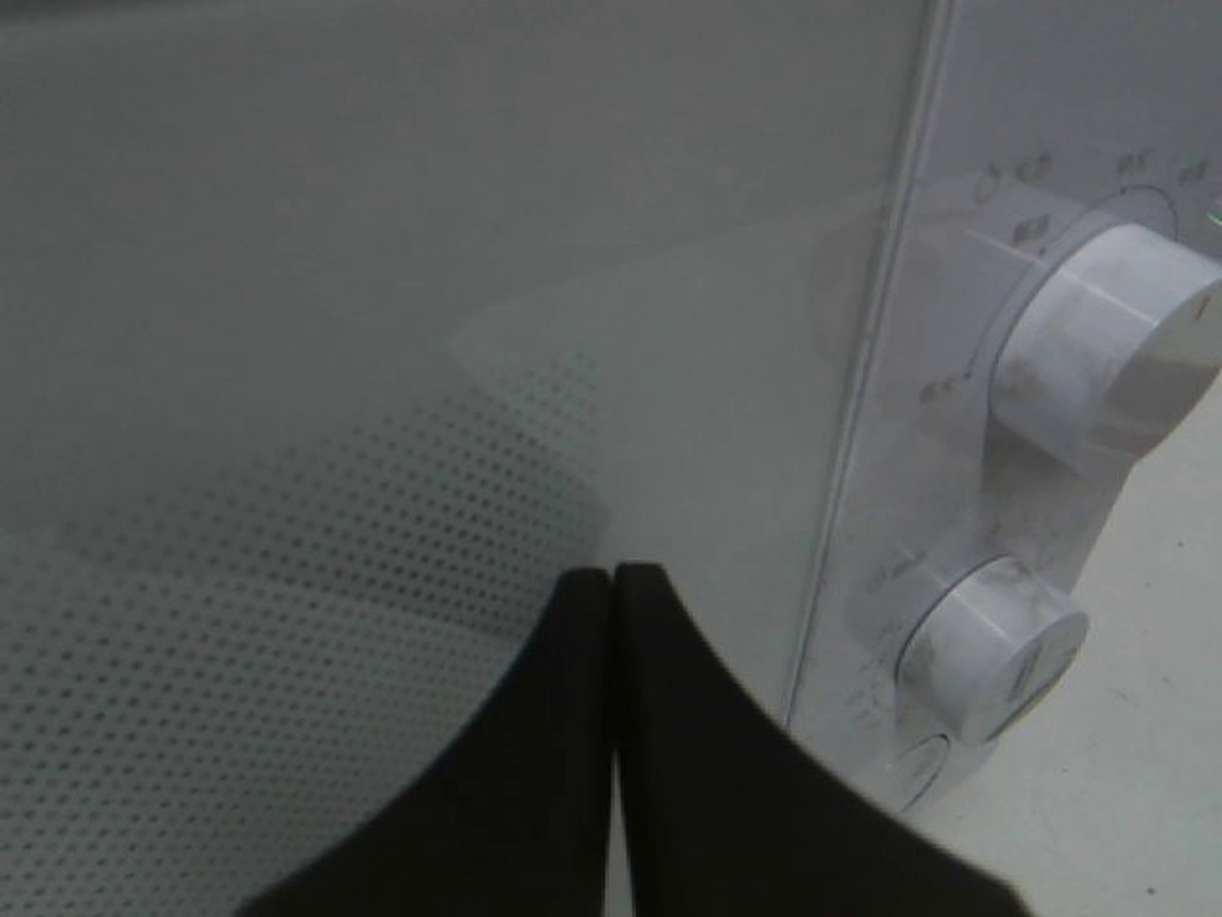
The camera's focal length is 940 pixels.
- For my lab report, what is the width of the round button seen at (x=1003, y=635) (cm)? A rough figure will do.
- I'd say 3 centimetres.
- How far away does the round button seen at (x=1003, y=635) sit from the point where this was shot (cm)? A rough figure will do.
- It's about 18 centimetres away.
